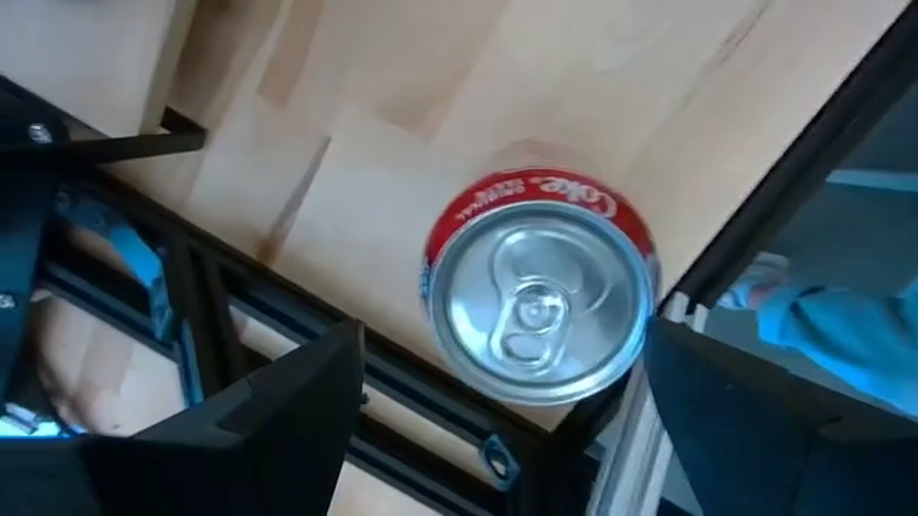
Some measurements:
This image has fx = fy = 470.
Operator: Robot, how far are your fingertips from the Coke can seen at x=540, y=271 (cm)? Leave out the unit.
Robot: 1.9
